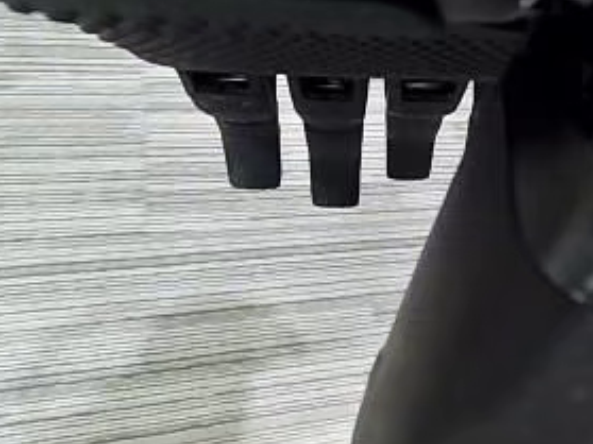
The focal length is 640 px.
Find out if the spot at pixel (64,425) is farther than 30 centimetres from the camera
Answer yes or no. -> Yes.
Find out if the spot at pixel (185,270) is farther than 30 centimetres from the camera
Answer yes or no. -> Yes.
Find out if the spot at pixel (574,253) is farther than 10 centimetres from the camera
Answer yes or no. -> No.
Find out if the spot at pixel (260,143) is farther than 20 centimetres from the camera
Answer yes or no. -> No.
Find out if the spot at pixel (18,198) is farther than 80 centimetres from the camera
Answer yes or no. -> No.
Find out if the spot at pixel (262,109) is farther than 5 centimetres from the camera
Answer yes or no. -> Yes.
